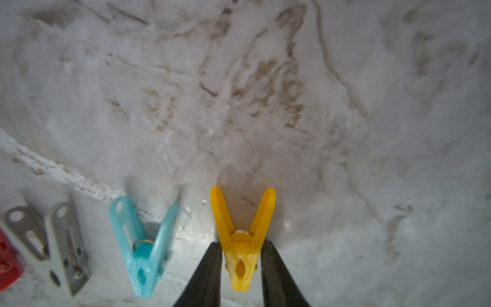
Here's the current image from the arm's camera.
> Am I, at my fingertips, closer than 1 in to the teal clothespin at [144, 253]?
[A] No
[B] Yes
A
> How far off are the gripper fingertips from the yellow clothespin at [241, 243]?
13 mm
